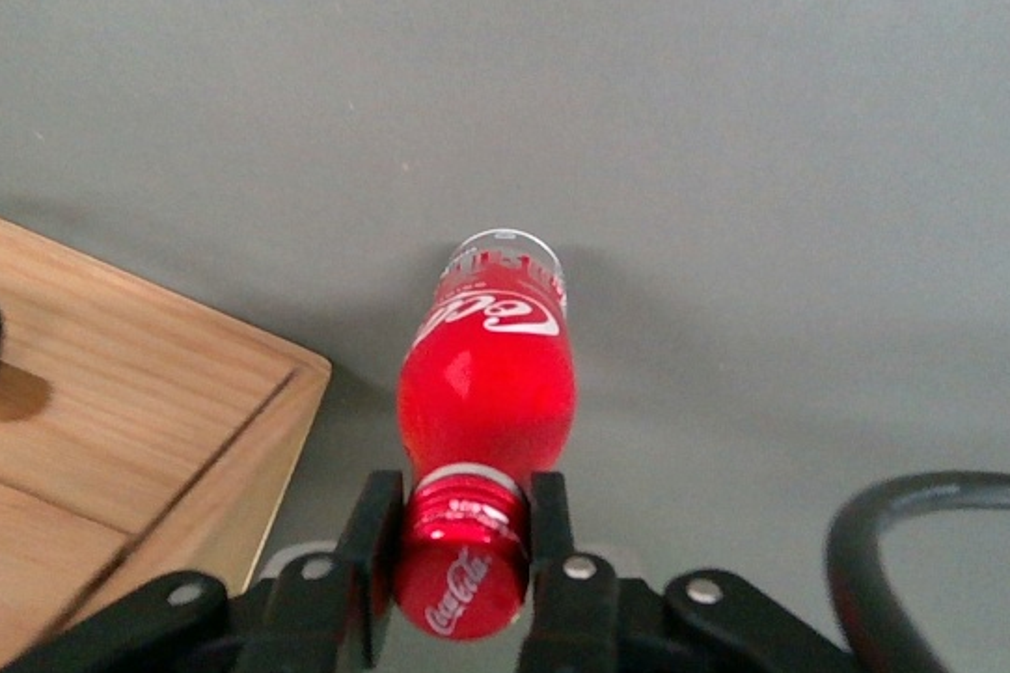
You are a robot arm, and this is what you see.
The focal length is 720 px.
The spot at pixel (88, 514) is seven inches above the table.
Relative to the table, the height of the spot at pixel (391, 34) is zero inches.
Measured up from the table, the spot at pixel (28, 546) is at seven inches.
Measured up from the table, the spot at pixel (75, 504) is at seven inches.
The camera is fourteen inches above the table.
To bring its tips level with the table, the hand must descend nine inches.
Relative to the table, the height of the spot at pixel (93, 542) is seven inches.
